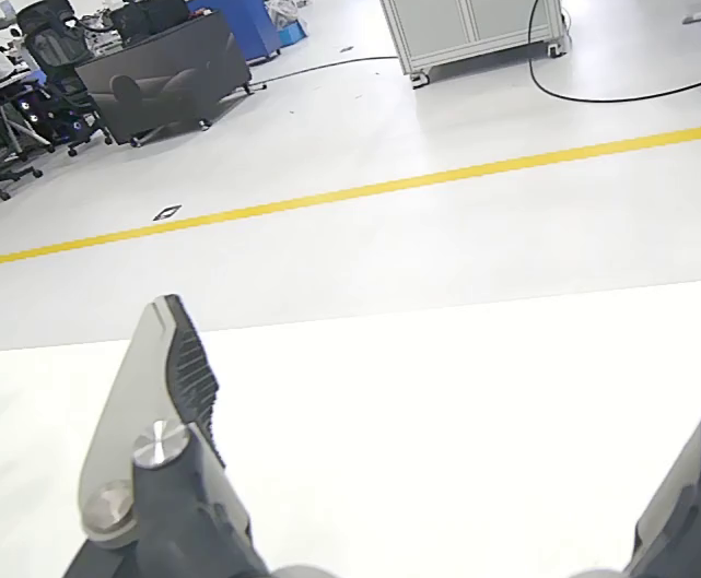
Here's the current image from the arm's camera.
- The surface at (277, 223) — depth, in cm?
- 227.3cm
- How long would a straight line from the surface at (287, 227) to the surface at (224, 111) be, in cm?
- 218.8cm
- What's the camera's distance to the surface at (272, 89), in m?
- 4.067m
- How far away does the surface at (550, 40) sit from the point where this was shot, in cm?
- 259.8cm
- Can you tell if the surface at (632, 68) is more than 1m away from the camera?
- yes
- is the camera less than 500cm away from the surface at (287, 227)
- yes
